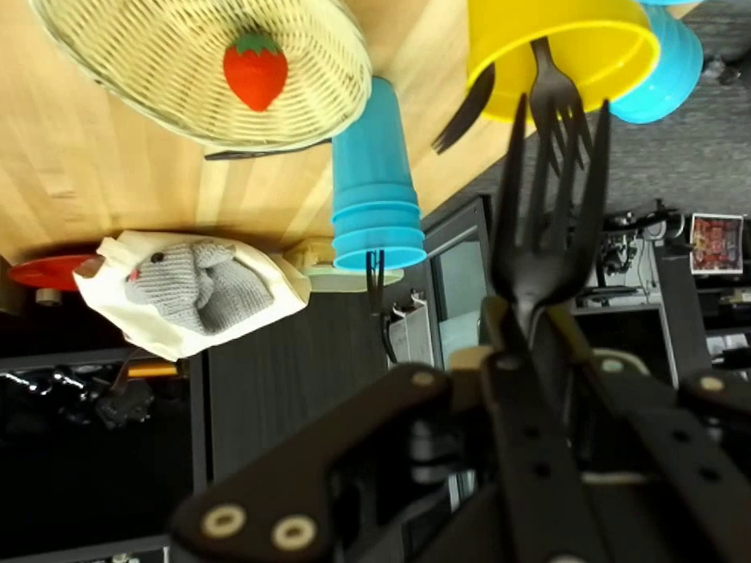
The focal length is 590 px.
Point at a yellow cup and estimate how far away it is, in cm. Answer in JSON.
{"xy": [592, 21], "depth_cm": 22.6}
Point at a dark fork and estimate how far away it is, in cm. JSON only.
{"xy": [541, 264], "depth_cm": 15.8}
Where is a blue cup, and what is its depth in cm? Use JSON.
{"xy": [656, 97], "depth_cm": 41.2}
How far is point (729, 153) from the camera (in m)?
3.385
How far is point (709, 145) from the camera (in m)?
3.271
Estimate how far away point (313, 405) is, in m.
1.278
